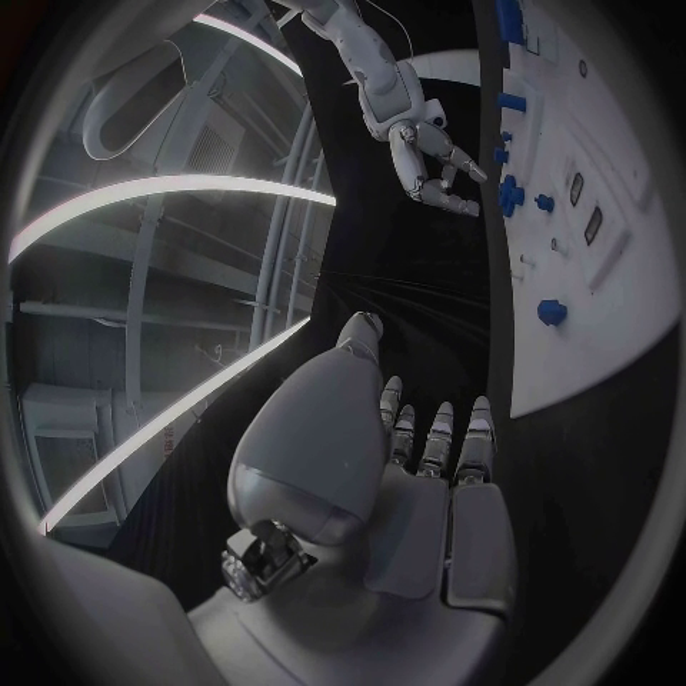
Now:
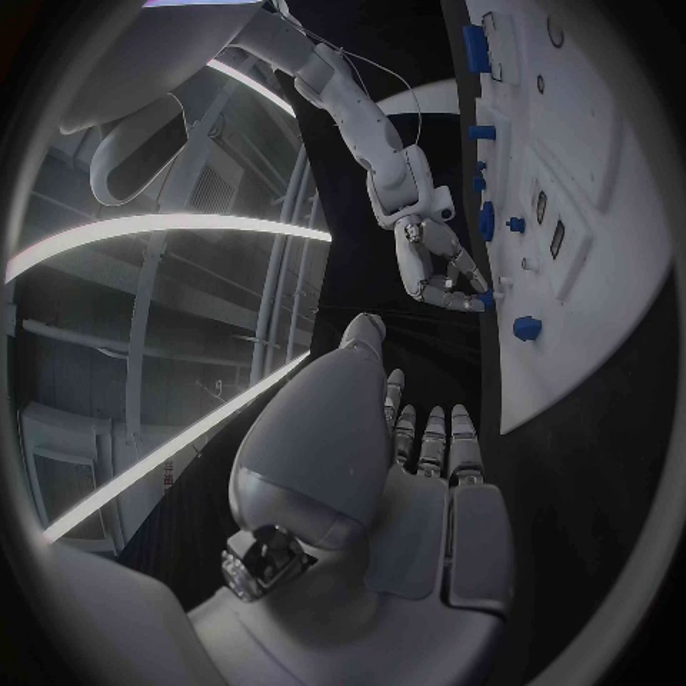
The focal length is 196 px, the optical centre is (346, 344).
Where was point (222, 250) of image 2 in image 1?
[221, 213]
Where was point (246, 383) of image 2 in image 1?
[246, 348]
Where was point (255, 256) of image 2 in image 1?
[255, 218]
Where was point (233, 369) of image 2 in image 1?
[233, 333]
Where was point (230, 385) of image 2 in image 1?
[230, 349]
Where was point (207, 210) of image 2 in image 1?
[207, 172]
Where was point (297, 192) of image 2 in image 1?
[301, 153]
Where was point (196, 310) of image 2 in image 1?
[195, 274]
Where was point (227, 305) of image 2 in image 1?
[227, 268]
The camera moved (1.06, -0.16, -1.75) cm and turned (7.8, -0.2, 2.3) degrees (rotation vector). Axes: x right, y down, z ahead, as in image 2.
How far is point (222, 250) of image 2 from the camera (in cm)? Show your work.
In image 1: (221, 213)
Lens distortion: too large to triangulate
Estimated depth ≈ 183.4 cm
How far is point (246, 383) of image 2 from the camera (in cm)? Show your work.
In image 1: (246, 348)
Lens distortion: too large to triangulate
Estimated depth ≈ 226.4 cm
